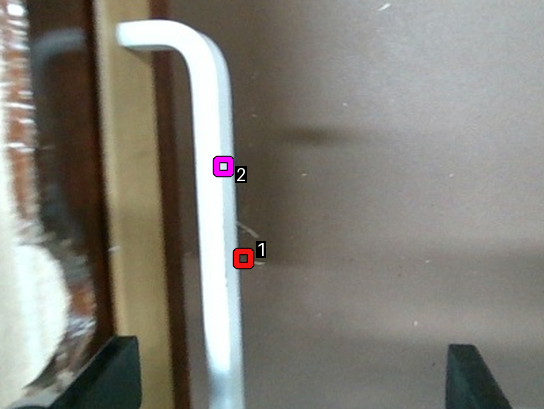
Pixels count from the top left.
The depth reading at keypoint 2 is 16.0 cm.
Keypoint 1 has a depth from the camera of 32.8 cm.
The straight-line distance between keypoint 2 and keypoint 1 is 17.4 cm.
